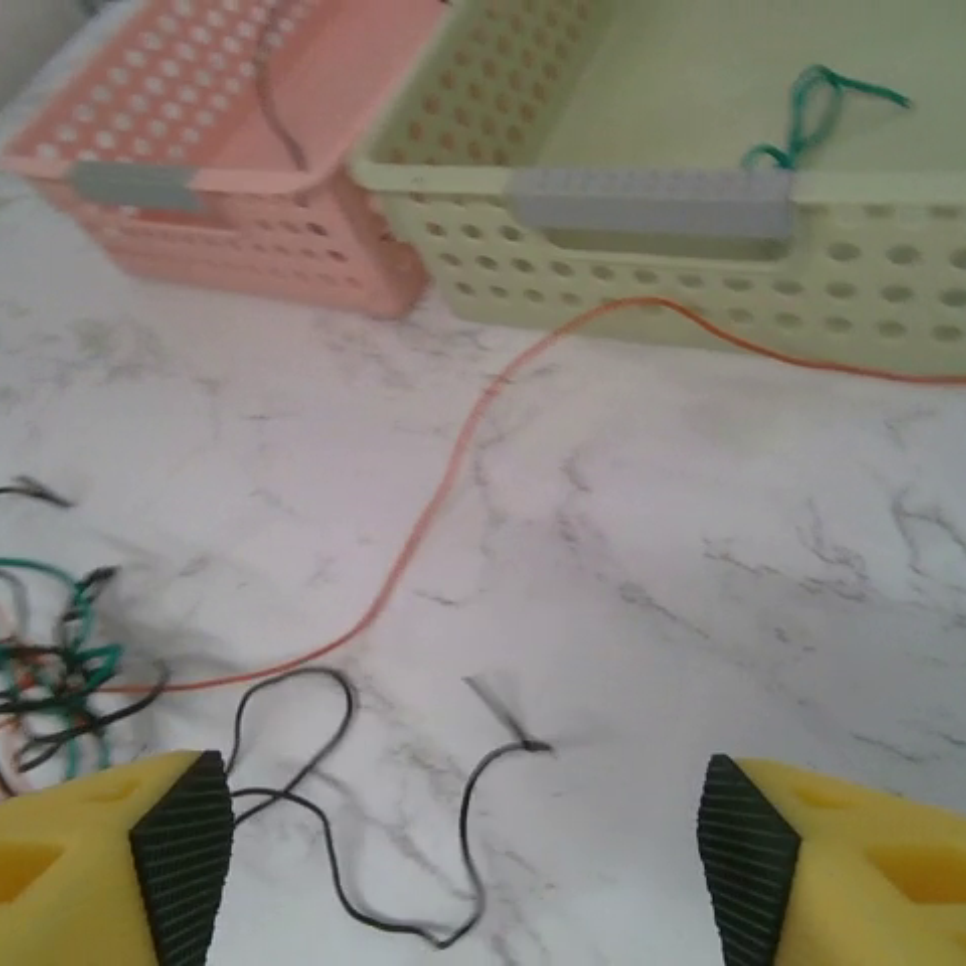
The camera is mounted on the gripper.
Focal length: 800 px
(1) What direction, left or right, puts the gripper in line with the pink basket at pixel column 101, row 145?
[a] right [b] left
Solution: b
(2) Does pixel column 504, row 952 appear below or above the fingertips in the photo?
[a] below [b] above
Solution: a
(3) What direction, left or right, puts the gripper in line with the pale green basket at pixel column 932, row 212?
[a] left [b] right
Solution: b
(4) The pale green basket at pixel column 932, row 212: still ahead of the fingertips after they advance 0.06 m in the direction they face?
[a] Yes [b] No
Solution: a
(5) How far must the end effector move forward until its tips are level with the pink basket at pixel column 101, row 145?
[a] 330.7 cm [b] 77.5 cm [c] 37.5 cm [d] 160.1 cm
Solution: c
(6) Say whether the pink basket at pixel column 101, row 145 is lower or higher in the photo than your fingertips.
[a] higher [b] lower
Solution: a
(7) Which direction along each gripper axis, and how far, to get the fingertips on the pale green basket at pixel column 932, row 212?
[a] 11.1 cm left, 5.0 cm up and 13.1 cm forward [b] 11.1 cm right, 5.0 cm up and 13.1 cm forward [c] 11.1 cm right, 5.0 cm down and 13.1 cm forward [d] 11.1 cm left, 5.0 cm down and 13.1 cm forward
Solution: b
